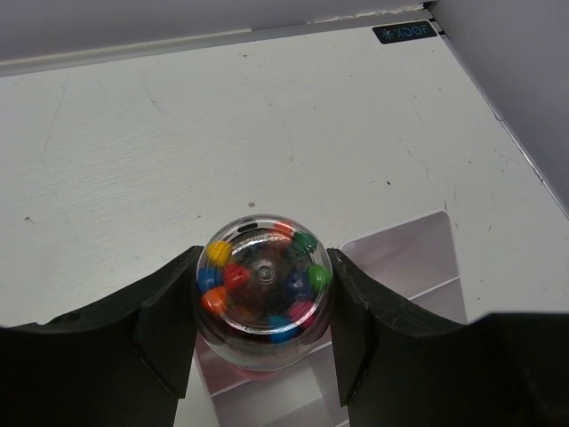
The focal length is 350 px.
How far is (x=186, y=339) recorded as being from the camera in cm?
11.7

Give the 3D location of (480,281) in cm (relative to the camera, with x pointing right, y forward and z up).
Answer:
(22.6, 38.6, -7.2)

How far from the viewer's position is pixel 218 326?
0.116 m

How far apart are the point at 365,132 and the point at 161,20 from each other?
28.4 centimetres

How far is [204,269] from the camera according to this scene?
0.124 m

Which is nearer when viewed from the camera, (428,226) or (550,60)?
(428,226)

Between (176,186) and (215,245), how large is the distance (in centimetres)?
24.2

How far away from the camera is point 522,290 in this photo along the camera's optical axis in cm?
39.4

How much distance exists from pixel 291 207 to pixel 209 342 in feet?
0.847

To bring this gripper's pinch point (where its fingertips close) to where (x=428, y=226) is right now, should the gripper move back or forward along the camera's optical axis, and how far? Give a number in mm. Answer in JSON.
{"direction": "forward", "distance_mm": 109}

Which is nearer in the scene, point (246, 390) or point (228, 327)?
point (228, 327)

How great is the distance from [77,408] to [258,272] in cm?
7.2

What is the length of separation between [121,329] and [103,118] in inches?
14.01

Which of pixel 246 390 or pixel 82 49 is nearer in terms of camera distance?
pixel 246 390

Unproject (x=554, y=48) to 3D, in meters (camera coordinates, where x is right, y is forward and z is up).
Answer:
(0.366, 0.458, 0.223)

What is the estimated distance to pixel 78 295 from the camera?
299 millimetres

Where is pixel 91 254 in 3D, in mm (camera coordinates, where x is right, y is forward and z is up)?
(-169, 313, -34)

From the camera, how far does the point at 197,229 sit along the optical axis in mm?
342

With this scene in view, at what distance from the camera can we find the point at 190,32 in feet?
1.469

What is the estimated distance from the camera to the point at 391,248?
302 millimetres

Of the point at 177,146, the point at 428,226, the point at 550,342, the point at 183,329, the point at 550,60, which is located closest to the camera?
the point at 550,342

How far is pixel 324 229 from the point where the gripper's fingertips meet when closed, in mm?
228

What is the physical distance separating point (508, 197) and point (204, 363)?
43.1 centimetres

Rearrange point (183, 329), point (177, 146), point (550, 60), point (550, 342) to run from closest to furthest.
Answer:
1. point (550, 342)
2. point (183, 329)
3. point (177, 146)
4. point (550, 60)

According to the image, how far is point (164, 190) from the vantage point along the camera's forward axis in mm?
350

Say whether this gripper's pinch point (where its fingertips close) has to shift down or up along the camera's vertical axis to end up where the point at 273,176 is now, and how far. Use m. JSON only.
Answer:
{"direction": "up", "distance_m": 0.061}

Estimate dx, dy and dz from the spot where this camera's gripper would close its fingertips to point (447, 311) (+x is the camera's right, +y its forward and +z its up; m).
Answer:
(0.136, 0.116, -0.056)
